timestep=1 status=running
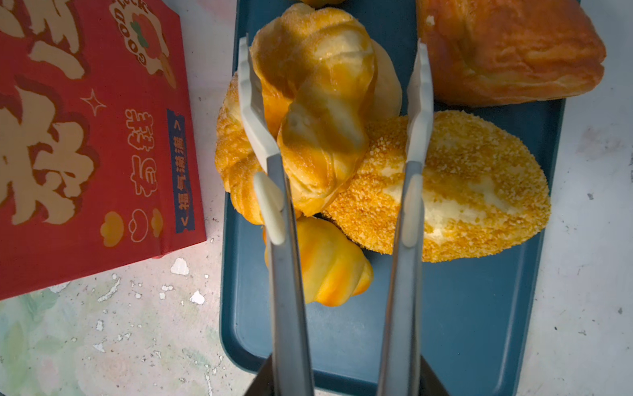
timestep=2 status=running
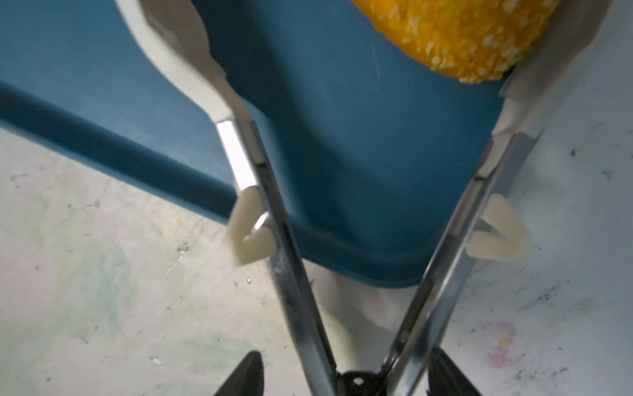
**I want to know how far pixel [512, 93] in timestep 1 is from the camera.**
18.5 cm

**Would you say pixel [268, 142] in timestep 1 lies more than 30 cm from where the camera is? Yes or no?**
No

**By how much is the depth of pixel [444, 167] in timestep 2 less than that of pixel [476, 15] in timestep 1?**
6.6 cm

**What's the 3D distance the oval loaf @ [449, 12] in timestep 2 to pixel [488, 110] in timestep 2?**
4.8 cm

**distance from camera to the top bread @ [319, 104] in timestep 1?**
15.1 cm

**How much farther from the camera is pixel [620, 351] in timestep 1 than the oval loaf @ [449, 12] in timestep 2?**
12.4 cm

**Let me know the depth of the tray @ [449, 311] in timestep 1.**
22.5 cm

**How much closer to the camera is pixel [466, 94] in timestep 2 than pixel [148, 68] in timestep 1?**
12.7 cm

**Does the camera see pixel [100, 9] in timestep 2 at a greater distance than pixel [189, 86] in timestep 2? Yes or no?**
Yes

